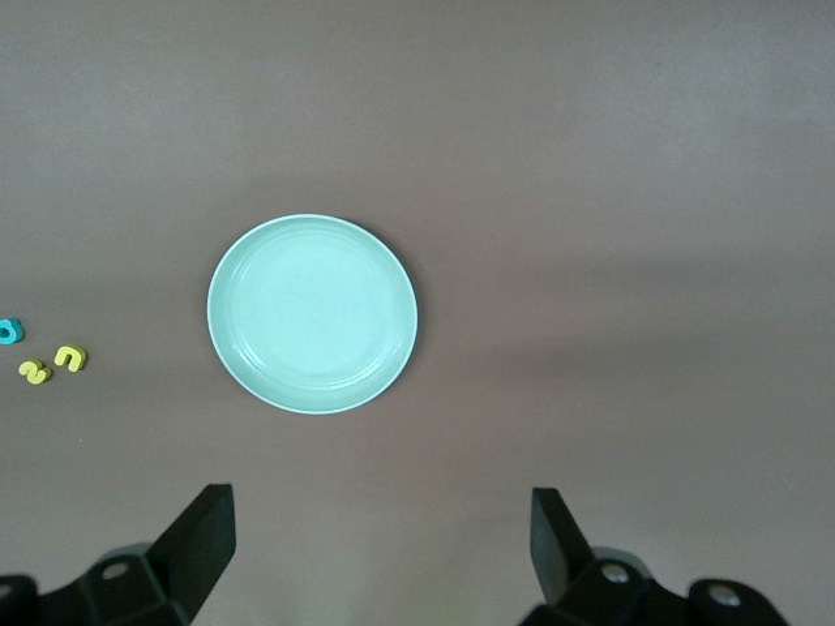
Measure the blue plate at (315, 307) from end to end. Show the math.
True size ≈ 19.9 cm
Edge pixels: (208, 313), (416, 313)
Size in pixels = 416 − 208 = 208 px
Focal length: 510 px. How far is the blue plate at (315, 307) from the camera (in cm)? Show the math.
Distance from the camera = focal length × true size ÷ size in pixels = 510 × 19.9 ÷ 208 = 48.8 cm
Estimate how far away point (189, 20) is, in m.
0.43
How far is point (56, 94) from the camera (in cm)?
44.4
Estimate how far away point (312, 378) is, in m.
0.52
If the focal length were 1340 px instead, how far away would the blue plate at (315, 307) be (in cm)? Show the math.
Distance from the camera = focal length × true size ÷ size in pixels = 1340 × 19.9 ÷ 208 = 128.2 cm
